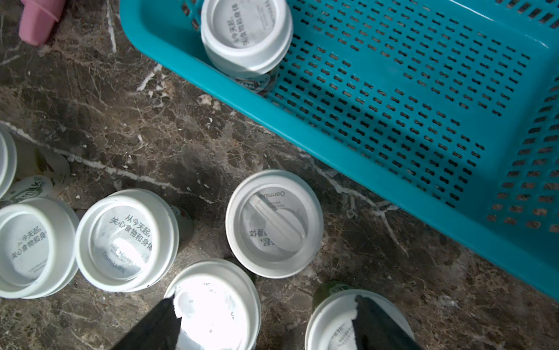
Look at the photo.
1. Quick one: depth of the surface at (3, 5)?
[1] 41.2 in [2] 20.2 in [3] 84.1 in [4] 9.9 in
4
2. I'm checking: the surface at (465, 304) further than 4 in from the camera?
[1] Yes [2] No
1
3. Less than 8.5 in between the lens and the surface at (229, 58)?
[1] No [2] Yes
2
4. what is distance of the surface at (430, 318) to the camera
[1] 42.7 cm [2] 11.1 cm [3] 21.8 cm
3
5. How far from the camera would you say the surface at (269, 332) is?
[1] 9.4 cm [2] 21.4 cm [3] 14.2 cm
2
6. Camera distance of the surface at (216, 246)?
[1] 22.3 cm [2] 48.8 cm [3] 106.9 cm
1
